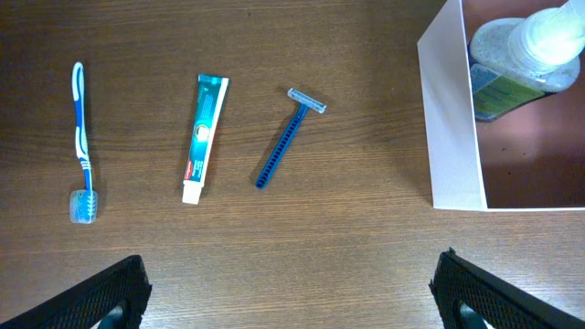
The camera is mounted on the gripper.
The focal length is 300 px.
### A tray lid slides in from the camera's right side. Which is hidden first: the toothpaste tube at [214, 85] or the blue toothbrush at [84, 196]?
The toothpaste tube.

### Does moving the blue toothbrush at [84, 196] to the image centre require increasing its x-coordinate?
Yes.

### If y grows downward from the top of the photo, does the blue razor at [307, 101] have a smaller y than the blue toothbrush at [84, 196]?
Yes.

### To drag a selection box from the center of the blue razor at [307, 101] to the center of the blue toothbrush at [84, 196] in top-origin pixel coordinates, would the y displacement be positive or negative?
Positive.

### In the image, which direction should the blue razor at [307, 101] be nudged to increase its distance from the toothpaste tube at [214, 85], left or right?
Right.

